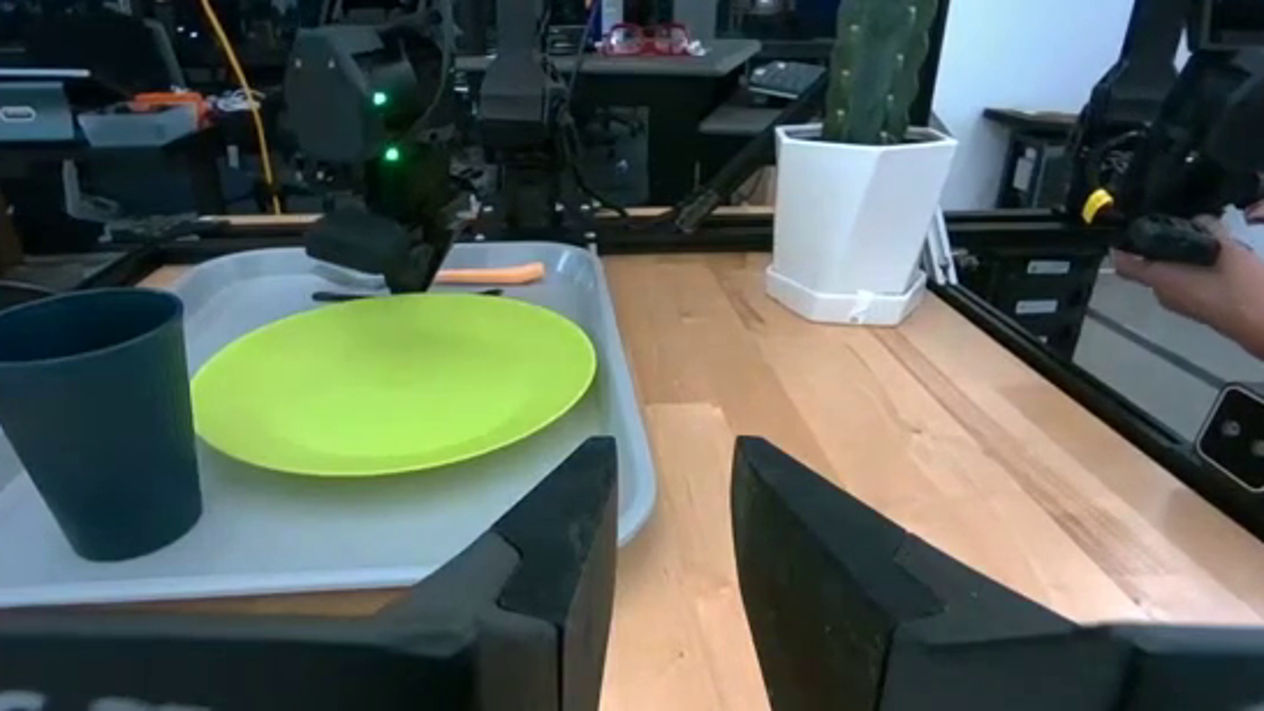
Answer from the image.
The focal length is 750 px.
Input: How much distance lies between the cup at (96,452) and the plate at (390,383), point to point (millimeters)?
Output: 194
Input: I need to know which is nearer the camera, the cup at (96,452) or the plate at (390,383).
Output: cup
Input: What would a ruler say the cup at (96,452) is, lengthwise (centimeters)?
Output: 11.9
